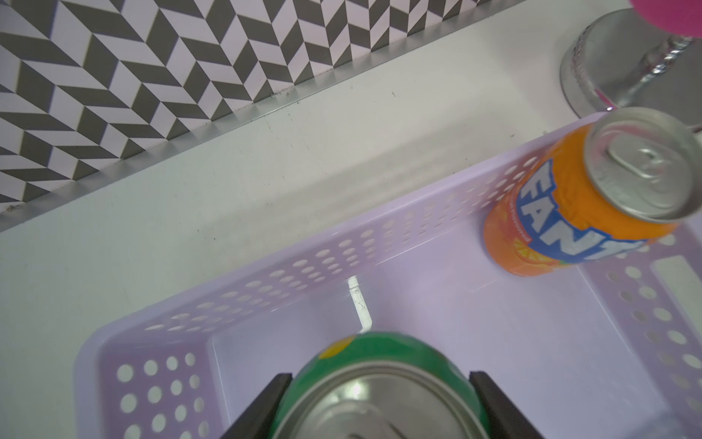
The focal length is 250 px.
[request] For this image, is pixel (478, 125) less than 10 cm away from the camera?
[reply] nope
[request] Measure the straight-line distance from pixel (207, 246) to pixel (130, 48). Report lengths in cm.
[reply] 15.5 cm
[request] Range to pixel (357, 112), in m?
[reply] 0.283 m
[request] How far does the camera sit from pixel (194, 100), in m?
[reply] 0.271 m
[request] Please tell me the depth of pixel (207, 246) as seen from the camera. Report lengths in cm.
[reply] 24.4 cm
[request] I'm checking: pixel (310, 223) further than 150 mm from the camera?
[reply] yep
